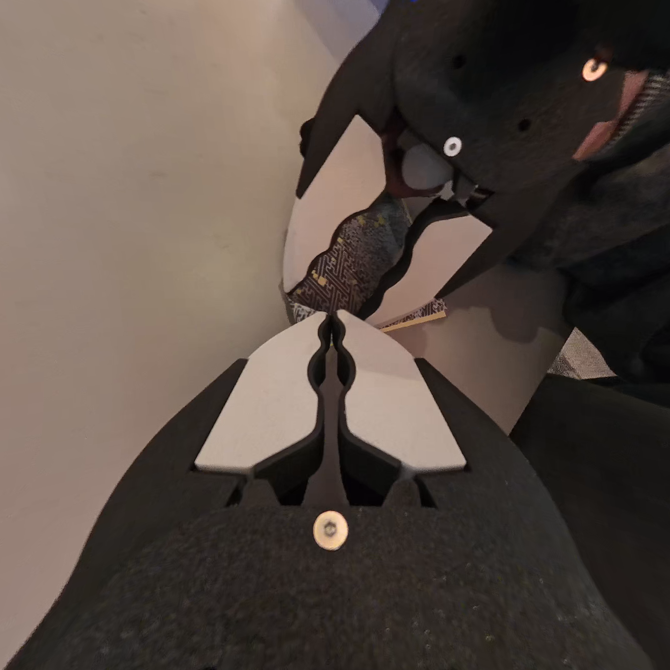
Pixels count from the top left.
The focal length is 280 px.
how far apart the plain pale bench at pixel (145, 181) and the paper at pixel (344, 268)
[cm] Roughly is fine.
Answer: approximately 13 cm
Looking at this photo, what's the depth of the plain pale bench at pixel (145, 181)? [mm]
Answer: approximately 159 mm
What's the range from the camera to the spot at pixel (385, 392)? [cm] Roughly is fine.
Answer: approximately 8 cm
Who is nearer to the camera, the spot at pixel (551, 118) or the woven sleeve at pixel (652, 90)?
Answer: the spot at pixel (551, 118)
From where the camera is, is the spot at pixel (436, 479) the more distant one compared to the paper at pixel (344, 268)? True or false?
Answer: false
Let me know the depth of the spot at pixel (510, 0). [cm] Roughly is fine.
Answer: approximately 8 cm
